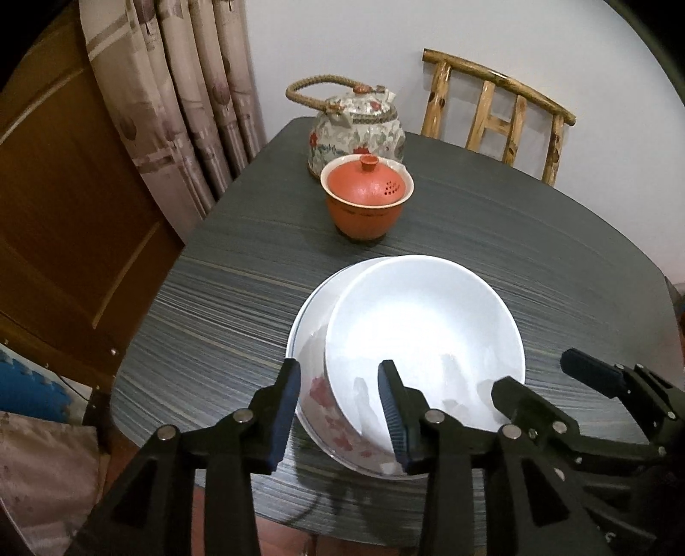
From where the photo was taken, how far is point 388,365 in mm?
111

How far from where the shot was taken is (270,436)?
7.1cm

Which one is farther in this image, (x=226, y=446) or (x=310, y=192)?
(x=310, y=192)

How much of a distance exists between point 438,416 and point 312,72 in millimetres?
794

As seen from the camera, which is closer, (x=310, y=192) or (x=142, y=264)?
(x=310, y=192)

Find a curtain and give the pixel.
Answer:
[179, 93]

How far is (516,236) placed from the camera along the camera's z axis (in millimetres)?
301

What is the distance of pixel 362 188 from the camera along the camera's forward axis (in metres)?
0.220

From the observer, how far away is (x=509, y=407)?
9.9cm

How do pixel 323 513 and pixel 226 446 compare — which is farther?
pixel 323 513

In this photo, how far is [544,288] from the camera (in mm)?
261

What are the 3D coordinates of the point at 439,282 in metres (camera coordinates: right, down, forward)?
(0.060, -0.007, 0.147)

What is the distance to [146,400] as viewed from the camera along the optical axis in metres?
0.190

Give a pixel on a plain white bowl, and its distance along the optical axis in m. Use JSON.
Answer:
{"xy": [424, 338], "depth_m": 0.150}

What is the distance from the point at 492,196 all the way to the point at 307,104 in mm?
301

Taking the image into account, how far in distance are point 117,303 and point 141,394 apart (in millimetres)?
673

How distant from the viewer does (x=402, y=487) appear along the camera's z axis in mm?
167

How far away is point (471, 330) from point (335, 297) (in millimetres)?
103

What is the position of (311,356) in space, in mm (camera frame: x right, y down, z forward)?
(-19, 44, 183)

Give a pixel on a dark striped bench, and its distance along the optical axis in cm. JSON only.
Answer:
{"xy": [492, 222], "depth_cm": 31.0}
